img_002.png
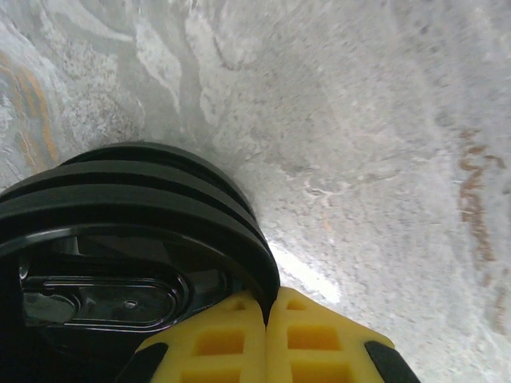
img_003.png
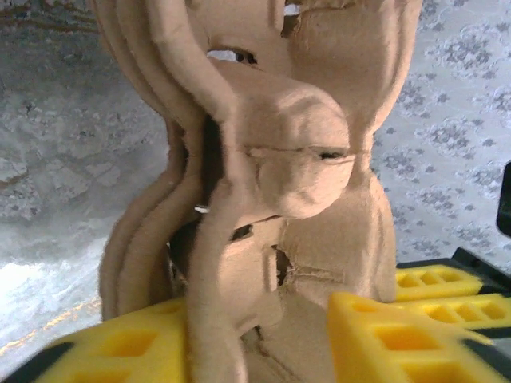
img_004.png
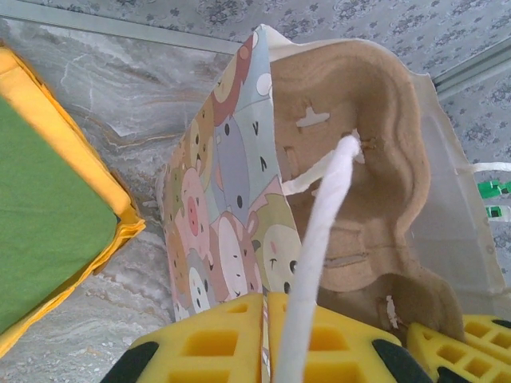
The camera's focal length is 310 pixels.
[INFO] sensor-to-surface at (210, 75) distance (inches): 16.6
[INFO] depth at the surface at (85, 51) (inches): 13.8
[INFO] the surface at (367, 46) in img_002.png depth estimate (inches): 4.5
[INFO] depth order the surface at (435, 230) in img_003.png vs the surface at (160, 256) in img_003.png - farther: surface at (435, 230) in img_003.png
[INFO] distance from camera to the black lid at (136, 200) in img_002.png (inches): 2.6
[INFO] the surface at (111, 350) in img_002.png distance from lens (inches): 3.9
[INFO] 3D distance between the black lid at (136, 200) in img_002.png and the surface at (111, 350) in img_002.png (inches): 2.5
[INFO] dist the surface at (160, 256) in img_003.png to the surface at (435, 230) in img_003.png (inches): 22.5
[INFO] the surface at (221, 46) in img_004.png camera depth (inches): 17.5
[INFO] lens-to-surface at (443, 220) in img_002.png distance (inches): 5.7
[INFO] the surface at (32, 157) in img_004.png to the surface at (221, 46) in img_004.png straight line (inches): 11.4
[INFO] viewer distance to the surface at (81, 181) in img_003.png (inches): 5.7
